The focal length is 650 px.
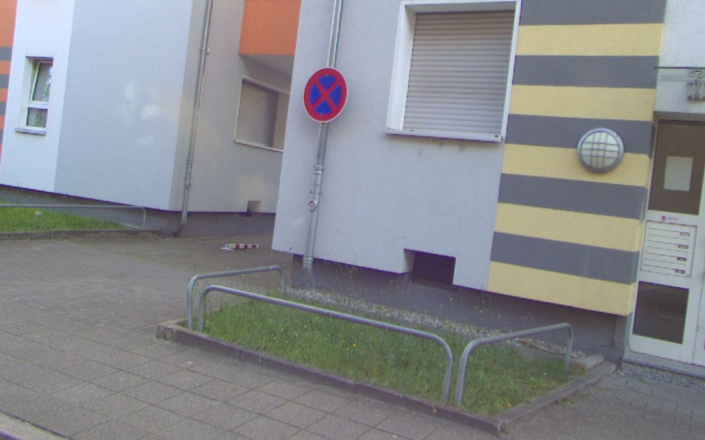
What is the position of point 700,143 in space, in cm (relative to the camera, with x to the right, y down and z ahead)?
(313, -67, 594)

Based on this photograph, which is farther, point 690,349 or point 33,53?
point 33,53

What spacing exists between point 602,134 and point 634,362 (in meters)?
1.96

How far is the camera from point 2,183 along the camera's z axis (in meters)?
13.5

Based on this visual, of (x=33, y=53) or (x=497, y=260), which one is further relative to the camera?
(x=33, y=53)

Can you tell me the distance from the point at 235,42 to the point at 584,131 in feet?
28.5

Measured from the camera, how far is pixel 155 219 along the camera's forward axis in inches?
476

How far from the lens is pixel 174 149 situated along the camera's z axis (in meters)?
11.7

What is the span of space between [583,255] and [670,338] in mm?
1101

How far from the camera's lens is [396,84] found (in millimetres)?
6903

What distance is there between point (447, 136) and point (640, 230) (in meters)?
2.11

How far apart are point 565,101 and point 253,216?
9.76 meters

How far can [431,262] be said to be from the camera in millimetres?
6998

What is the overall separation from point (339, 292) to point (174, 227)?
5898 millimetres

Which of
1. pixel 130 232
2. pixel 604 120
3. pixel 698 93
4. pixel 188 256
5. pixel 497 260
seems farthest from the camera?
pixel 130 232

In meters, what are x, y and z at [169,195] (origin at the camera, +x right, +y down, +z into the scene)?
(-3.35, -0.44, 11.75)

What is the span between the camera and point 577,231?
6036 mm

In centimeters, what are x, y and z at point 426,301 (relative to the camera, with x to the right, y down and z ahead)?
(77, 82, 686)

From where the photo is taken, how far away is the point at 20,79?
13.3 meters

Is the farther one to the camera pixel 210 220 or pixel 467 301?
pixel 210 220

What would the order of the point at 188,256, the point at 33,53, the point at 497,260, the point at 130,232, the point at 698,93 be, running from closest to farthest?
the point at 698,93 → the point at 497,260 → the point at 188,256 → the point at 130,232 → the point at 33,53

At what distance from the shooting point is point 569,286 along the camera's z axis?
19.8 ft

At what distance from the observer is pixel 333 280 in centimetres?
740
